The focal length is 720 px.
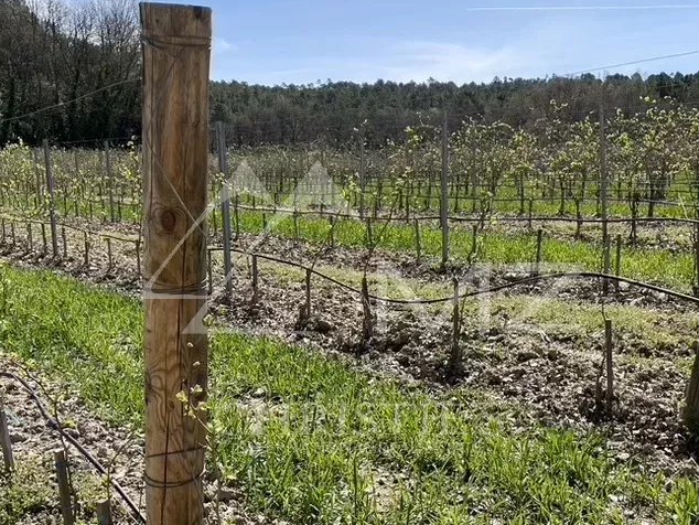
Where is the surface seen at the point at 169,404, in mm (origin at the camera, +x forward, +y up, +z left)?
(2188, -435, 552)

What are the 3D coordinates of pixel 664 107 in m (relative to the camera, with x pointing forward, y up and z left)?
(18.21, 3.88, -7.92)

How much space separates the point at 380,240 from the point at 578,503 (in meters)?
7.92

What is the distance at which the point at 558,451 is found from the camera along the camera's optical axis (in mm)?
3897

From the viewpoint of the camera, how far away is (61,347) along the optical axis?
19.7 feet

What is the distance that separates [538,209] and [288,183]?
7.23m

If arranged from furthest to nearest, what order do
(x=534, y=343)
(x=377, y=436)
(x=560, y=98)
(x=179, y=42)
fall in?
(x=560, y=98) → (x=534, y=343) → (x=377, y=436) → (x=179, y=42)

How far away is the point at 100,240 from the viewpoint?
527 inches

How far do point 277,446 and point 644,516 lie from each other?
1.96 meters

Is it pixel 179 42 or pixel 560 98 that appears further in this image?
pixel 560 98

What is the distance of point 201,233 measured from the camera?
7.11ft

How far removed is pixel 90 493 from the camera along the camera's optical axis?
362 centimetres

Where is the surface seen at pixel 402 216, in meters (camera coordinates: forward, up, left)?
(13.50, 0.84, -1.00)

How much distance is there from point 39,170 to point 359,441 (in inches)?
691

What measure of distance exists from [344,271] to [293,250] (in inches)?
86.6

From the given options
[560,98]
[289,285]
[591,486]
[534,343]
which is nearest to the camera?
[591,486]

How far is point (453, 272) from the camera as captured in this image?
360 inches

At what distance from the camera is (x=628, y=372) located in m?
5.15

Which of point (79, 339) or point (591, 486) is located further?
point (79, 339)

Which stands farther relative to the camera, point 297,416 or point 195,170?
point 297,416

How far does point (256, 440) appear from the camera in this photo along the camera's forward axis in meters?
4.19

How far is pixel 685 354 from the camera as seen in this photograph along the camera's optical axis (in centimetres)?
540

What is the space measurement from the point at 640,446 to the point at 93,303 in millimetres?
5504
